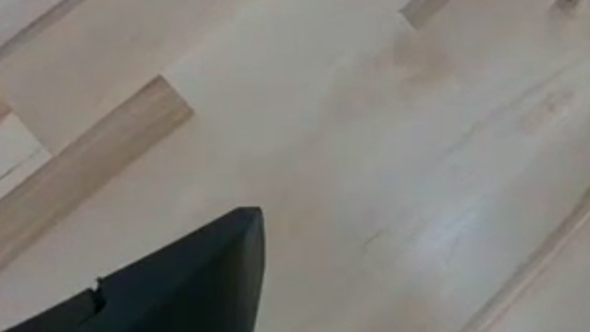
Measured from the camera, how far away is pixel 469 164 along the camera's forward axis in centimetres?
27.3

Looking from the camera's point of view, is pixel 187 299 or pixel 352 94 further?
pixel 352 94

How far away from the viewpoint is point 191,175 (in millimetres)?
274

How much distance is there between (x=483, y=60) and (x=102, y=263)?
0.180 m

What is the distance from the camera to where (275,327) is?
26.8 cm

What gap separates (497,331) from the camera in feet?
0.875

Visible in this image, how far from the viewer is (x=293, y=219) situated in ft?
0.892

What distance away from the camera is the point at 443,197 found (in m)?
0.272

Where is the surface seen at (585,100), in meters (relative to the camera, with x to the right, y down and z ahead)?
(0.132, -0.030, 0.276)

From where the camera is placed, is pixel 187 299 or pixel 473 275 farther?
pixel 473 275

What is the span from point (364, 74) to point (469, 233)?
0.082 metres

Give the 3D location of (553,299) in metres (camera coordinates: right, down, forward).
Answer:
(0.112, 0.058, 0.268)

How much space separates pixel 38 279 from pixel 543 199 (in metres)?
0.208

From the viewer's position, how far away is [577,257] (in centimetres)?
26.9

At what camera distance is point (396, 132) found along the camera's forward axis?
27.5cm

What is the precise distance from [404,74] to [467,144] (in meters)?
0.041

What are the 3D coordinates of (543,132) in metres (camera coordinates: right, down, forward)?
(0.111, -0.015, 0.275)

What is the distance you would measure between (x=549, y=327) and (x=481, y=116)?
95mm

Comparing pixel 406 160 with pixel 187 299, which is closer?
pixel 187 299

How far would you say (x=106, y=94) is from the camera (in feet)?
0.909

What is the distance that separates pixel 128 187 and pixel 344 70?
0.101m
